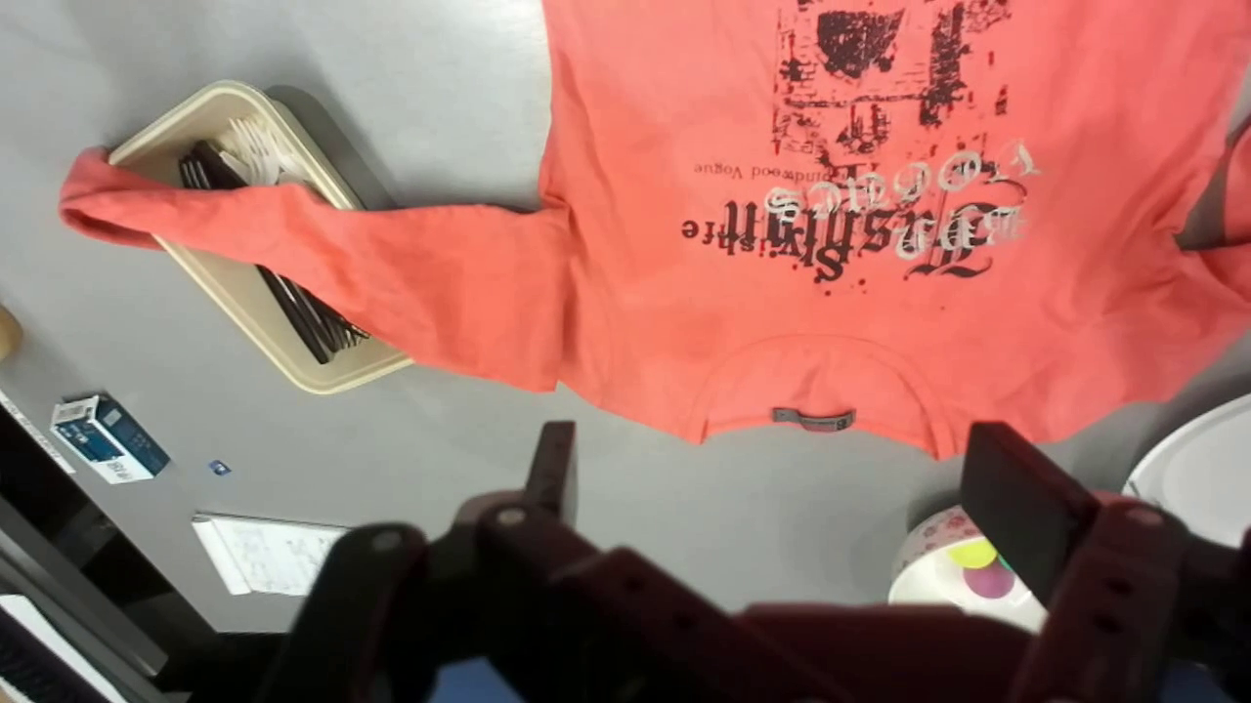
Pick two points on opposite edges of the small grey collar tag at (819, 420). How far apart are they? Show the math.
Real size ~ 6.4 cm
Edge pixels: (772, 419), (853, 421)
Size in the image = sqrt((853 - 772)**2 + (421 - 419)**2) = 81 px
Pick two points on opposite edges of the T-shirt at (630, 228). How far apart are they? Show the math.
Real size ~ 70.8 cm
Edge pixels: (78, 228), (1181, 228)
Size in the image = 1181 - 78 = 1103 px
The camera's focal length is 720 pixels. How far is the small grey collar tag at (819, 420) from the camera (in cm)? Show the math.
Distance = focal length * real size / size in the image = 720 * 6.4 / 81 = 56.9 cm
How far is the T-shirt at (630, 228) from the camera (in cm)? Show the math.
Distance = focal length * real size / size in the image = 720 * 70.8 / 1103 = 46.2 cm
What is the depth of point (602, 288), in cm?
53.3
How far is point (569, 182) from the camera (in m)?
0.480
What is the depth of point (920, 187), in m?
0.450
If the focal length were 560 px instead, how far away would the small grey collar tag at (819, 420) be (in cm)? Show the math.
Distance = focal length * real size / size in the image = 560 * 6.4 / 81 = 44.2 cm
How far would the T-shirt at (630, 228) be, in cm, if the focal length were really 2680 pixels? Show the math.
Distance = focal length * real size / size in the image = 2680 * 70.8 / 1103 = 172.0 cm
